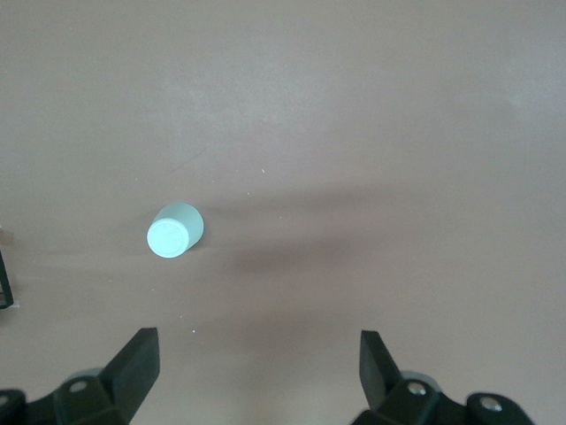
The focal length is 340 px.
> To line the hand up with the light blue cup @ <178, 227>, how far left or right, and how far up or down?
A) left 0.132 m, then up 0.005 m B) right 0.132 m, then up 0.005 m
A) left 0.132 m, then up 0.005 m
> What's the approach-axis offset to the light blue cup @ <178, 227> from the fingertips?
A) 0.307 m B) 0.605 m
A) 0.307 m
